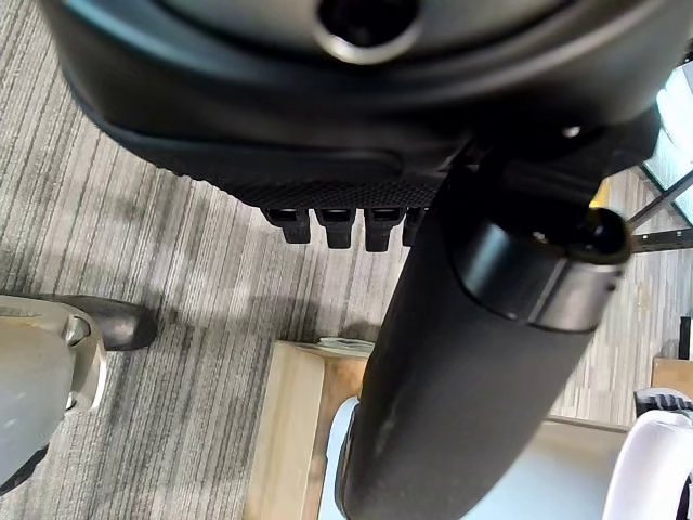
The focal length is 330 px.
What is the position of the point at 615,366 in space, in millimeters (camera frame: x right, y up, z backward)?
(978, -365, -1263)

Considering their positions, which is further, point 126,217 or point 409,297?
point 126,217

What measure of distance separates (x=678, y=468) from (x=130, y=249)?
576mm

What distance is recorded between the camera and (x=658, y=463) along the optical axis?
0.558 feet

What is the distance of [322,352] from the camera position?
45.1cm

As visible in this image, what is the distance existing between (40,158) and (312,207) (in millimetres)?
514

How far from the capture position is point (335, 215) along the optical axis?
0.141 m

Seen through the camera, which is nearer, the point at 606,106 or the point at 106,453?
the point at 606,106

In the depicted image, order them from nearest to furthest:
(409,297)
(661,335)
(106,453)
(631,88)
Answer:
(631,88), (409,297), (106,453), (661,335)

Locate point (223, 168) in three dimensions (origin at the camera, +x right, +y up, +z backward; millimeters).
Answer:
(-27, 20, -64)

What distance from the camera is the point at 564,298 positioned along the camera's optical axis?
55 millimetres

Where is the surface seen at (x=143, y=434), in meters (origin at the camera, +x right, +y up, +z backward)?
(-0.296, -0.220, -0.441)

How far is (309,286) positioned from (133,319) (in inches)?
10.05

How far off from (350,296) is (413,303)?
554 mm

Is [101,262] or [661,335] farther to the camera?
[661,335]

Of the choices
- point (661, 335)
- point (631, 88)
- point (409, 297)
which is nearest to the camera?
point (631, 88)

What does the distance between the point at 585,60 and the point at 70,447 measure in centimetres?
58.8

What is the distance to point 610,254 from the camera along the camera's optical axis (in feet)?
0.177

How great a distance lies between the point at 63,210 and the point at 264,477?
0.451m

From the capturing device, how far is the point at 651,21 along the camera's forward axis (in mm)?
36

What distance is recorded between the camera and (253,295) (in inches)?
20.64

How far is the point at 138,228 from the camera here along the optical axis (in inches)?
17.76

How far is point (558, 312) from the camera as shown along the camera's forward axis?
0.056 meters
